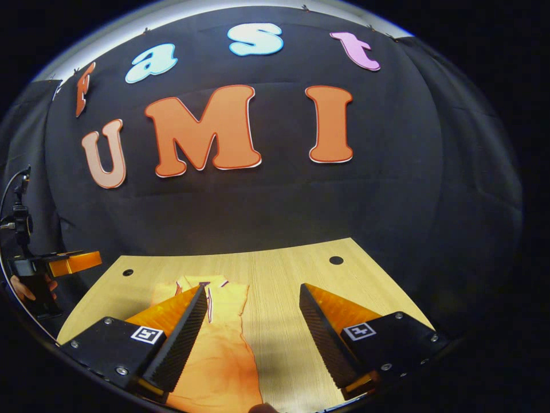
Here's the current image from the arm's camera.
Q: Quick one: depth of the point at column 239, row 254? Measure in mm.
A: Roughly 691 millimetres
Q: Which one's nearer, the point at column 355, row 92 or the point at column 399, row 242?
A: The point at column 355, row 92
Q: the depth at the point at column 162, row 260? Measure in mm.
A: Roughly 632 millimetres
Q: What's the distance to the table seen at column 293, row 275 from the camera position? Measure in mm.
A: Roughly 555 millimetres
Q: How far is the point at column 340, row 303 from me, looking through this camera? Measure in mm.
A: Roughly 107 millimetres
